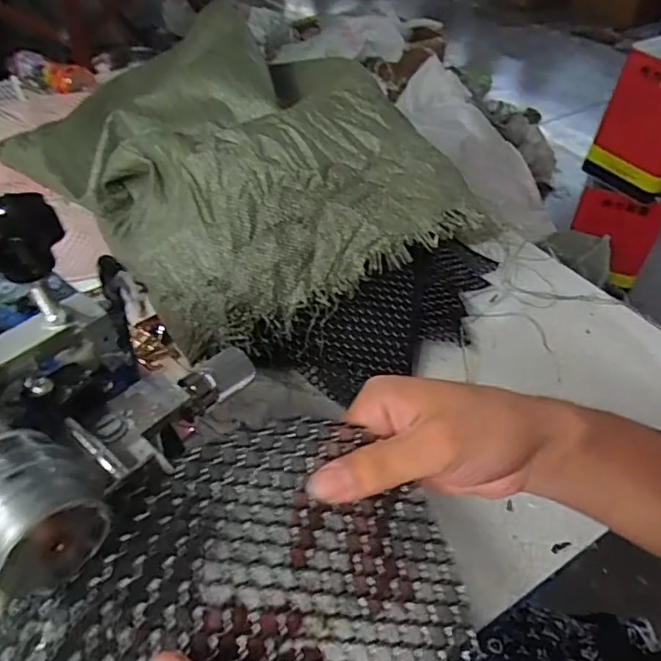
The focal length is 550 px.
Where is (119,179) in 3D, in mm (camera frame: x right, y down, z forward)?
(-251, -179, 646)

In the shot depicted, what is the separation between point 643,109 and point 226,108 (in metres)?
1.25

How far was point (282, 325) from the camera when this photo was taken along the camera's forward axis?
528mm

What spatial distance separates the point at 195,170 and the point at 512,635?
20.71 inches

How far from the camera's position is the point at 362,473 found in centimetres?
24.8

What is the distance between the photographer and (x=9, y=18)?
1.00 m

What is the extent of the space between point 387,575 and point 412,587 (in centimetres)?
1.2

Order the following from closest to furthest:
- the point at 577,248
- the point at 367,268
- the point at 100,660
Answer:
the point at 100,660 → the point at 367,268 → the point at 577,248

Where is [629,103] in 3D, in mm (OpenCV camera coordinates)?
(790, -602, 1451)

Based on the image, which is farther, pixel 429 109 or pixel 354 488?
pixel 429 109

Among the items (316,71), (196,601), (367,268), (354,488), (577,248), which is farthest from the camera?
(577,248)

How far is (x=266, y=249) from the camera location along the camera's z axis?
1.732ft

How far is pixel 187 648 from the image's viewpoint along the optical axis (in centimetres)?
20.0

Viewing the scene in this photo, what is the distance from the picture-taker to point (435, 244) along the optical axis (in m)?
0.54

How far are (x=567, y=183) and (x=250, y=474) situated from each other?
238.1 cm

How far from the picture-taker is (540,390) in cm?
54.4

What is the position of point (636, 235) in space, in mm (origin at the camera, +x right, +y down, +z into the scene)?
(892, -277, 1600)

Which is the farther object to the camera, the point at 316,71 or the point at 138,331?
the point at 316,71

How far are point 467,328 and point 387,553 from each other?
38.0 centimetres

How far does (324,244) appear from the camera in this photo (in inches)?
21.10

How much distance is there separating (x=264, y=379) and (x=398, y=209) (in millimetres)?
216

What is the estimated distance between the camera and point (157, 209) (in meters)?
0.58

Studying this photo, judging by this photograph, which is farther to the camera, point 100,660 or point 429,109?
point 429,109
